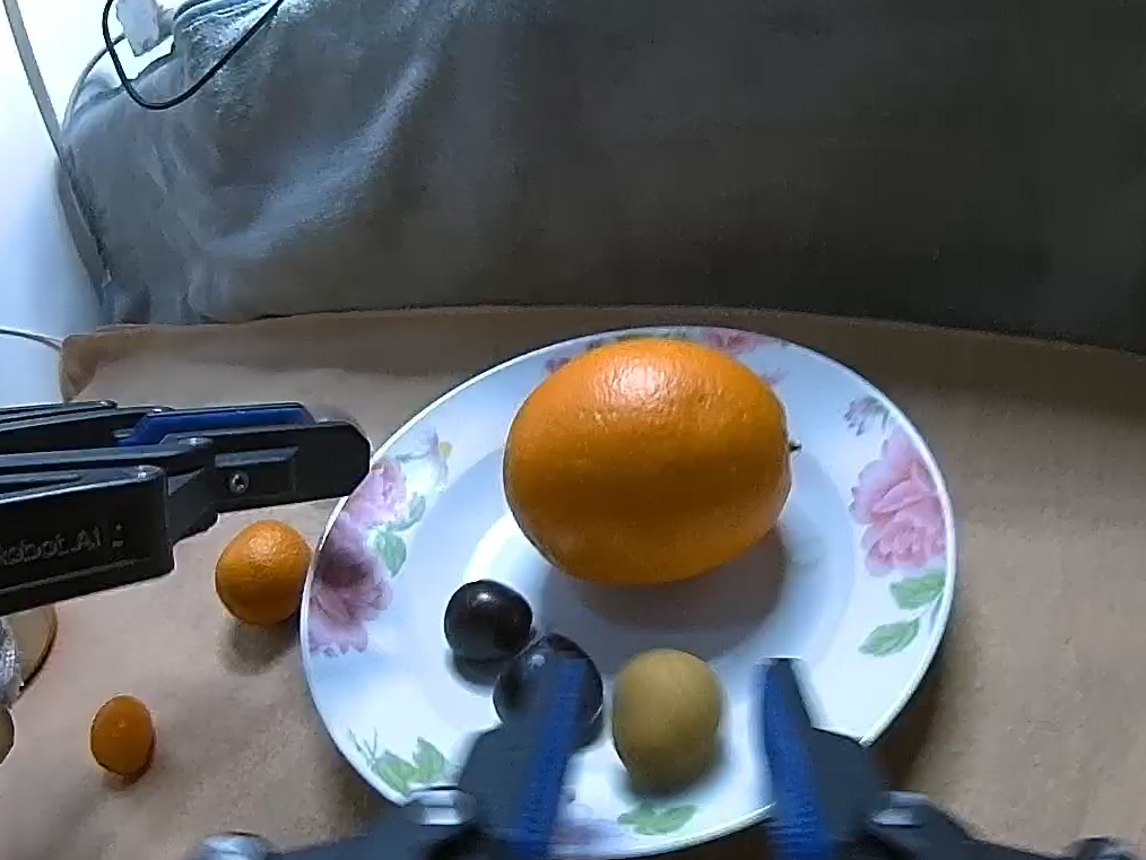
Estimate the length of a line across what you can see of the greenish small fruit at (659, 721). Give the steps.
Actual size ≈ 2.2 cm
Edge pixels: (611, 721), (720, 721)
Size in pixels = 720 − 611 = 109 px
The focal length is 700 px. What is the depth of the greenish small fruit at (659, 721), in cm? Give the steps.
Depth = focal length × actual size ÷ size in pixels = 700 × 2.2 ÷ 109 = 14.1 cm
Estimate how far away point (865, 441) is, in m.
0.194
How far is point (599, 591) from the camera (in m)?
0.200
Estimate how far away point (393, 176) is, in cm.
24.7
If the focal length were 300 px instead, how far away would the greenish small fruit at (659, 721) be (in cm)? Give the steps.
Depth = focal length × actual size ÷ size in pixels = 300 × 2.2 ÷ 109 = 6.1 cm
